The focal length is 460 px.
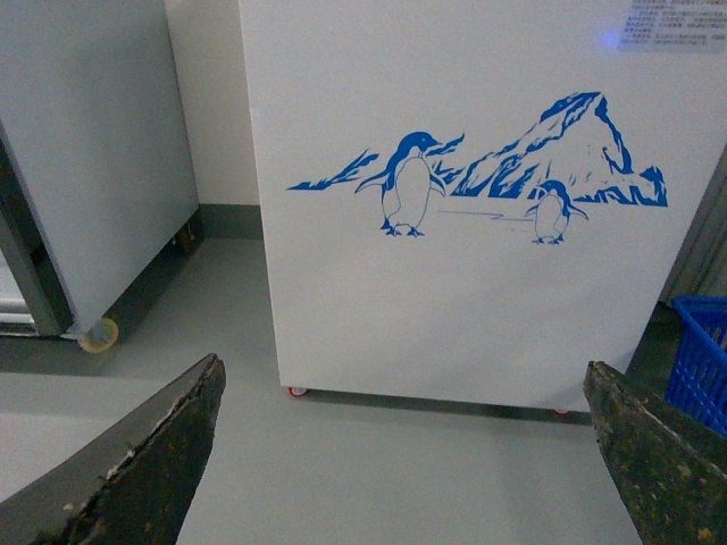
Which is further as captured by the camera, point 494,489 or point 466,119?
point 494,489

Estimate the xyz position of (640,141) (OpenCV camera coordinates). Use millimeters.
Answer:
(274, -136, 444)

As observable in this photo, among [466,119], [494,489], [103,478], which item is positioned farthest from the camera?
[494,489]

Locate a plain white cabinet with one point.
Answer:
[92, 170]

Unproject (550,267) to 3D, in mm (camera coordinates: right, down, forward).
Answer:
(218, -14, 526)

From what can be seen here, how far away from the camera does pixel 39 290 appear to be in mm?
664

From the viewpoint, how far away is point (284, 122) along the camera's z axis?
18.65 inches

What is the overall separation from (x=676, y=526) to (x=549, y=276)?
0.492 metres

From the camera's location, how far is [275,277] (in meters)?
0.579

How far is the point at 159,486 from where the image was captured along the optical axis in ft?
0.245

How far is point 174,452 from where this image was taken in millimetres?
78

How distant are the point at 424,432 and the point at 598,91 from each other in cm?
48.8

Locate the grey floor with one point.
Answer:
[375, 478]

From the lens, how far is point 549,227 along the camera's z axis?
1.633ft

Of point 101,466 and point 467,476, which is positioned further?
point 467,476

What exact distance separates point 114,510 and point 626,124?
1.671 ft

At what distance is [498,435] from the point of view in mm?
662

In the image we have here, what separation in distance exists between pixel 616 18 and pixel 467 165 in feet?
0.583

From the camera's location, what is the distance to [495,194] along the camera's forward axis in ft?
1.591
